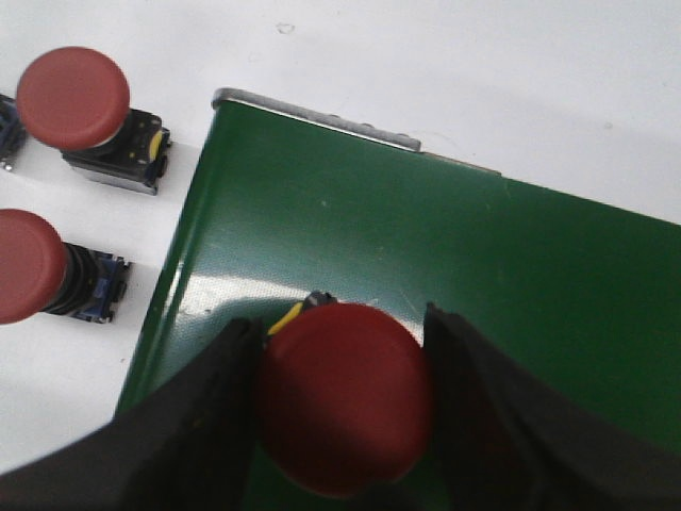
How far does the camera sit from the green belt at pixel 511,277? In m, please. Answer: Around 0.192 m
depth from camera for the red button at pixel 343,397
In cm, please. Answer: Around 10.8 cm
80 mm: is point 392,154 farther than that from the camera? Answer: Yes
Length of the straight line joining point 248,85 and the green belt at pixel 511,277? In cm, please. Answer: Around 16.4 cm
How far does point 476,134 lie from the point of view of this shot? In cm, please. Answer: Around 27.7 cm
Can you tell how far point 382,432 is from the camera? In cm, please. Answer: Around 10.7 cm
